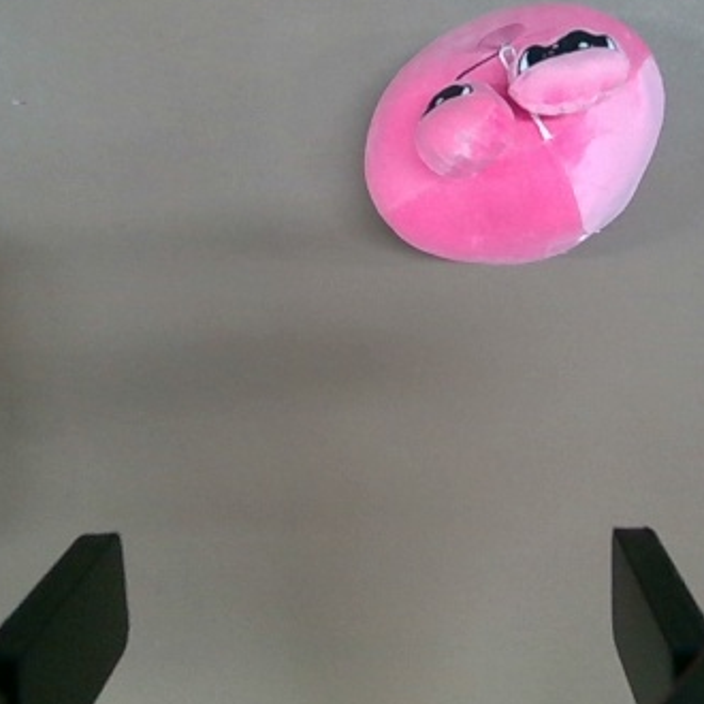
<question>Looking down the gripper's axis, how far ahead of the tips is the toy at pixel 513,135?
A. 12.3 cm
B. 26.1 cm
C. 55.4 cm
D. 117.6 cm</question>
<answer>B</answer>
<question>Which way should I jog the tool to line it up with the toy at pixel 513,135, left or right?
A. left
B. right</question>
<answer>B</answer>
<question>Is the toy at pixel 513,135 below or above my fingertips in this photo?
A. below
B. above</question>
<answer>B</answer>
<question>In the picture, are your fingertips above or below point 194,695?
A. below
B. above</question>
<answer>B</answer>
